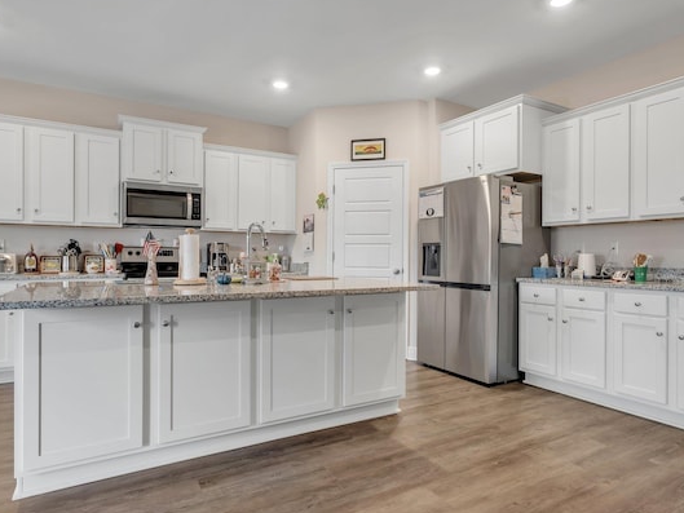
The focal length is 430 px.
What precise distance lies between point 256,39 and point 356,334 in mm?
2473

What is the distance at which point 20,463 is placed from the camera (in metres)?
1.94

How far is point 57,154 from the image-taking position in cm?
420

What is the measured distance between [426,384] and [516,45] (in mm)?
2962

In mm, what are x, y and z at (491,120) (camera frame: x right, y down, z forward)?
(1428, -1291, 4010)

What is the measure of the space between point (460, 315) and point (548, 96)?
242cm

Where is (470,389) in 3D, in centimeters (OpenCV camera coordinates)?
(109, 113, 360)

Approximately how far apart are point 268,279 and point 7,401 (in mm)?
2276

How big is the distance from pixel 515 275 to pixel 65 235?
4502mm

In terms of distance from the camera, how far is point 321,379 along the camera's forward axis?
8.68 feet

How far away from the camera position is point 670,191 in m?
3.00

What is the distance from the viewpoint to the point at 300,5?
9.76ft

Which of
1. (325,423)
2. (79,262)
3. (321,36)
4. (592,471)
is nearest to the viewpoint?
(592,471)

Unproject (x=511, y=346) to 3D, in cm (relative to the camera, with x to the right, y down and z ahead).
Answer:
(153, 82, 380)

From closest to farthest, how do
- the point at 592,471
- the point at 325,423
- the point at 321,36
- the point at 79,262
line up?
the point at 592,471 → the point at 325,423 → the point at 321,36 → the point at 79,262

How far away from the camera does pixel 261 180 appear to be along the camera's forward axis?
17.3ft

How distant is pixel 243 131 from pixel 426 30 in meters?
2.96

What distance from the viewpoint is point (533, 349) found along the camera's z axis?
144 inches

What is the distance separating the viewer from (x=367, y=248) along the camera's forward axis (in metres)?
4.83

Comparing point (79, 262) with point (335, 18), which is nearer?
point (335, 18)

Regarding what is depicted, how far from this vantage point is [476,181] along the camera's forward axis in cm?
380

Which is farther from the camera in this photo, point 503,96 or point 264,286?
point 503,96

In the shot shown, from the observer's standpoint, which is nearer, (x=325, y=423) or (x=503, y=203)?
(x=325, y=423)
